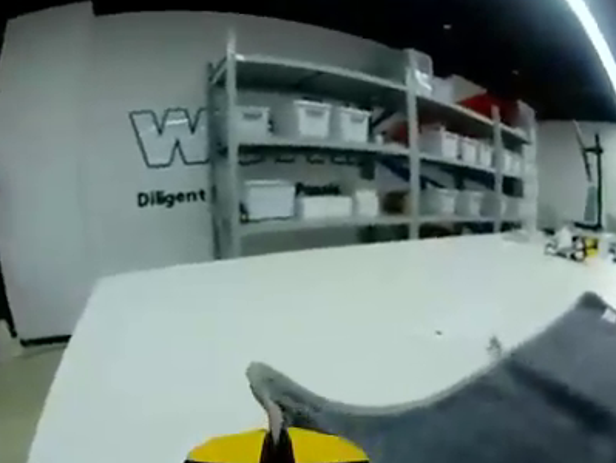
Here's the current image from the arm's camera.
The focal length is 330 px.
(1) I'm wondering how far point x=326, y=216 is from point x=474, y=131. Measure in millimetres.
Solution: roughly 2569 millimetres
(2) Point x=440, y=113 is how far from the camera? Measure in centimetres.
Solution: Estimated at 311.1 centimetres.
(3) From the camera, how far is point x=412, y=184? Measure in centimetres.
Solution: Looks like 263.4 centimetres.
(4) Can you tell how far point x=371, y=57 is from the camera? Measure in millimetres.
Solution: Roughly 3176 millimetres from the viewpoint.
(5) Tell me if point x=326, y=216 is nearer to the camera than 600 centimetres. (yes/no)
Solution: yes
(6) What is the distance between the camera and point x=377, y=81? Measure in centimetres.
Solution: Around 238.5 centimetres.
